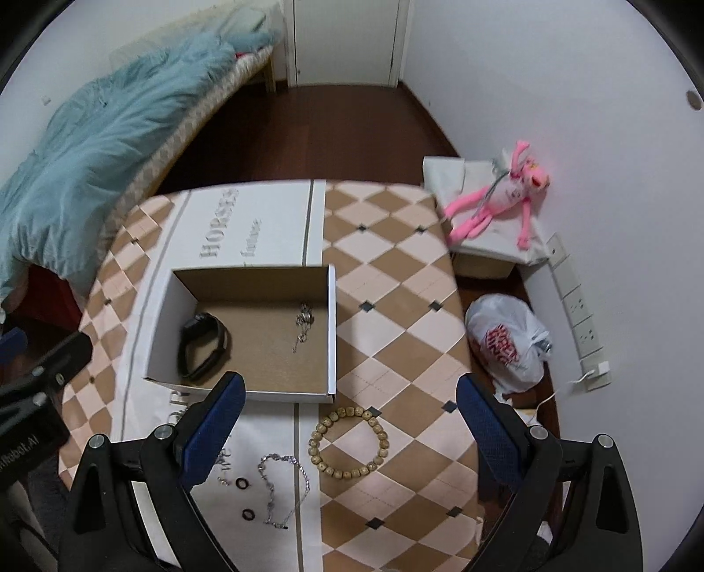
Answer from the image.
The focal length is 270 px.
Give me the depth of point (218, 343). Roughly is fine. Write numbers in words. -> Twenty-six centimetres
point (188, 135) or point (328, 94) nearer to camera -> Point (188, 135)
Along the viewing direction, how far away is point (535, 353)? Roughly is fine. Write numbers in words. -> Fifty-eight centimetres
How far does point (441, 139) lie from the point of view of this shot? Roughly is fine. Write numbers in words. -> One hundred twenty-eight centimetres
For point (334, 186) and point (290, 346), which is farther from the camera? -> Point (334, 186)
